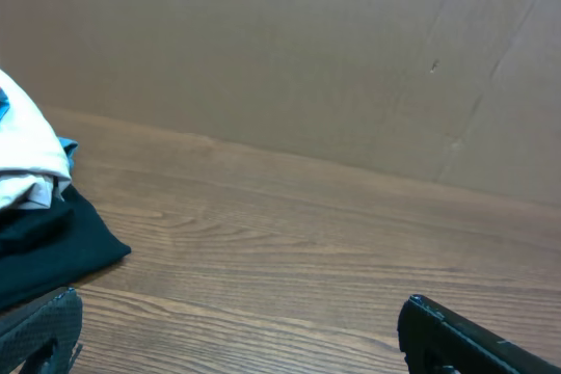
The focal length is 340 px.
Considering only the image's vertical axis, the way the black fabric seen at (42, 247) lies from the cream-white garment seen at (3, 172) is down.
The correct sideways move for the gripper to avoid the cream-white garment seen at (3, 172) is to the right.
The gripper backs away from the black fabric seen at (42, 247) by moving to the right.
